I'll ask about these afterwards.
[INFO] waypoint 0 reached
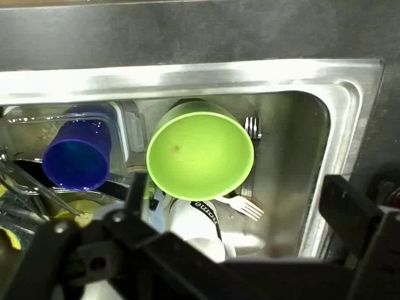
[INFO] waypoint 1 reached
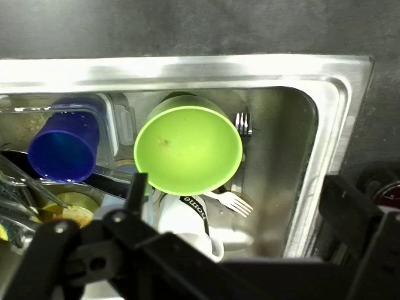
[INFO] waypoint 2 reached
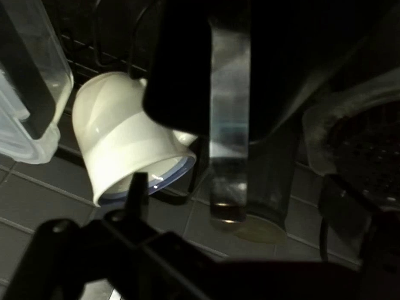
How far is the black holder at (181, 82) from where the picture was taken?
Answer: ~0.118 meters
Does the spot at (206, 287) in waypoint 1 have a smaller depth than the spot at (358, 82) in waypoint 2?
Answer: yes
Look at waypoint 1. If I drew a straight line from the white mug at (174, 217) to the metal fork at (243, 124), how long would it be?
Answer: ~0.183 meters
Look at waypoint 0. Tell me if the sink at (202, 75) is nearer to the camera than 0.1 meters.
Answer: no
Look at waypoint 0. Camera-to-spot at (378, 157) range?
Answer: ~0.396 meters
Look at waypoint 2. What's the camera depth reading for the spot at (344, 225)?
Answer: ~0.142 meters
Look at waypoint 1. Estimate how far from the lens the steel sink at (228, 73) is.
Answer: ~0.322 meters
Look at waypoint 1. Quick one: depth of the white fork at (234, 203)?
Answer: ~0.572 meters
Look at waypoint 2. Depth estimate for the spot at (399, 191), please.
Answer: ~0.174 meters
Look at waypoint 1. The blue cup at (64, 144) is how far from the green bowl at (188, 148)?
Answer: ~0.179 meters
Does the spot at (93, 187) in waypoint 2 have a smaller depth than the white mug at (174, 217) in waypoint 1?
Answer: yes
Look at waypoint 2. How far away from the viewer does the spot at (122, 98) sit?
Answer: ~0.244 meters
